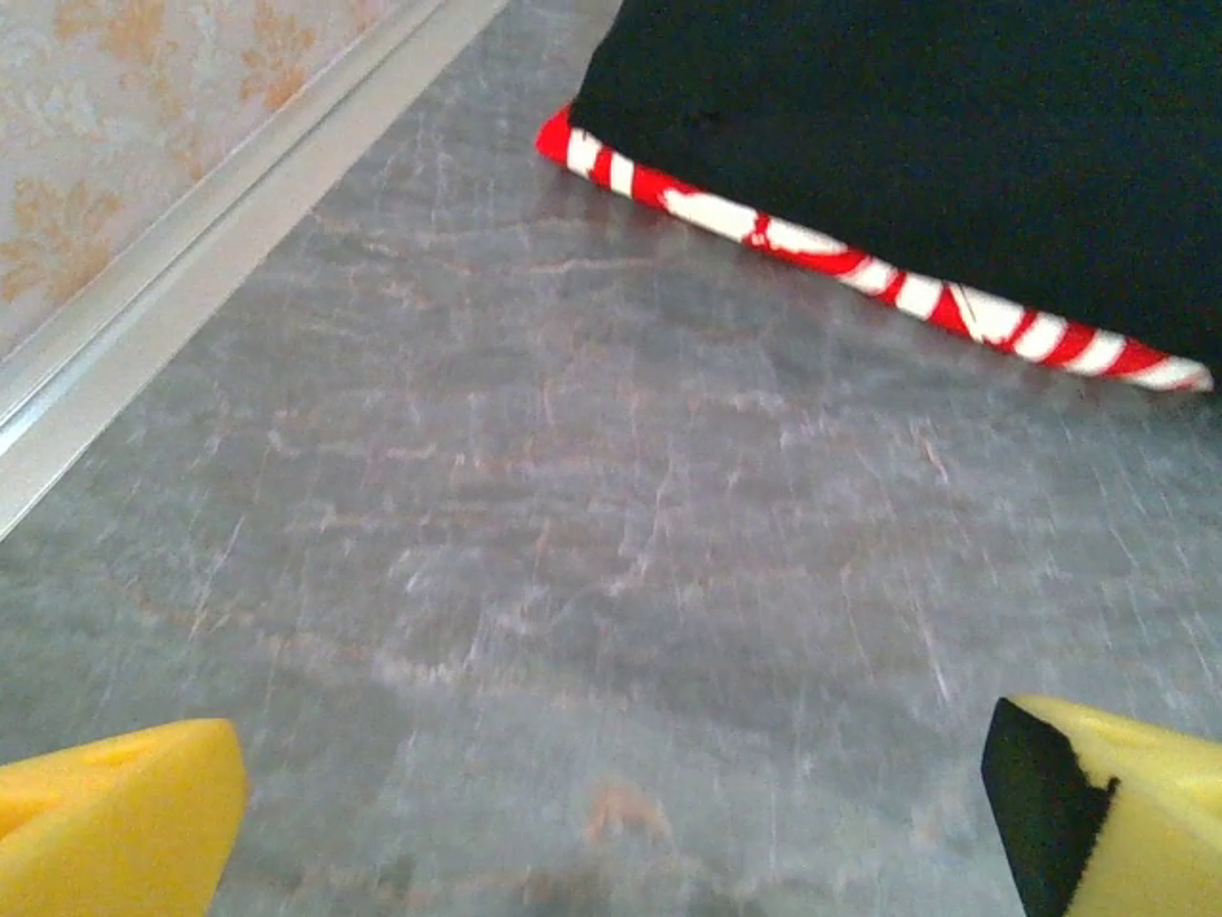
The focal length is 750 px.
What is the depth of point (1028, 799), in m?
0.09
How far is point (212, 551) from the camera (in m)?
0.19
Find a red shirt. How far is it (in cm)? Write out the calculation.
Location: (860, 268)
Edge pixels: (540, 130), (1179, 389)
Size in pixels = sqrt((1179 - 540)^2 + (389 - 130)^2) = 689 px
Actual size: about 23.6 cm
Distance = focal length * actual size / size in pixels = 750 * 23.6 / 689 = 25.7 cm
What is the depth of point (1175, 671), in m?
0.20
